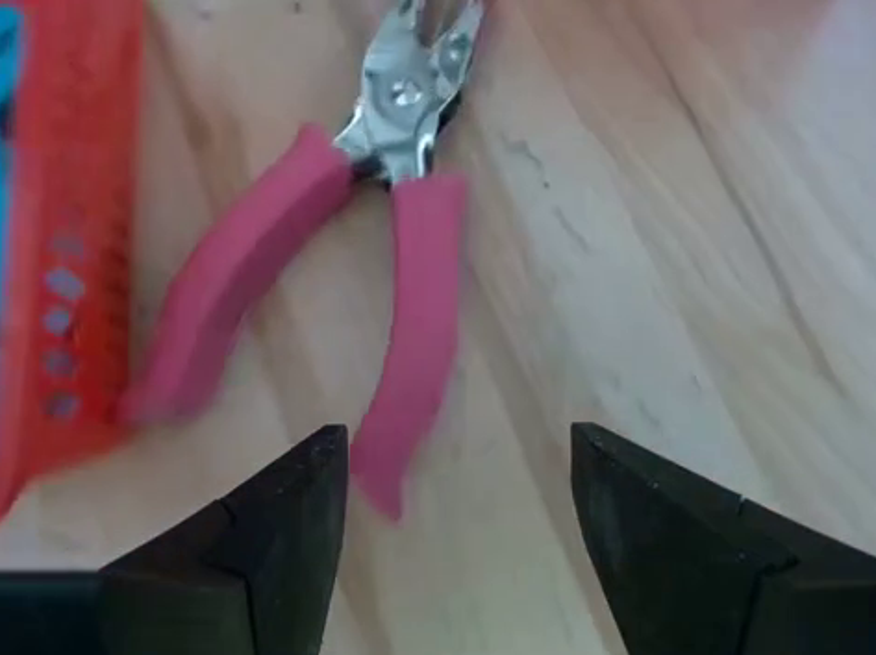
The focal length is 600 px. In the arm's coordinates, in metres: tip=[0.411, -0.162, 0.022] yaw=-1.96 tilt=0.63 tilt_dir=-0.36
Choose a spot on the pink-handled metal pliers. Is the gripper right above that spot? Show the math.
Pink-handled metal pliers: at (413, 73)
Where the gripper would land: (448, 457)
Offset right in the picture ≈ -0.007 m
Offset up in the picture ≈ 0.086 m
Picture right, in the arm's axes = (cos(yaw), sin(yaw)) = (cos(-1.96), sin(-1.96)) = (-0.379, -0.925)
Picture up, in the arm's axes = (-sin(yaw), cos(yaw)) = (0.925, -0.379)
Move = offset right · picture right + offset up · picture up = -0.007 · (-0.379, -0.925) + 0.086 · (0.925, -0.379) = (0.082, -0.026) m
Goal = tip + move = (0.411, -0.162) + (0.082, -0.026) = (0.493, -0.188) m
Distance to move = √(0.082² + (-0.026)²) = 0.086 m
Lined up (within 0.02 m)? 0.086 ≥ 0.02, so no
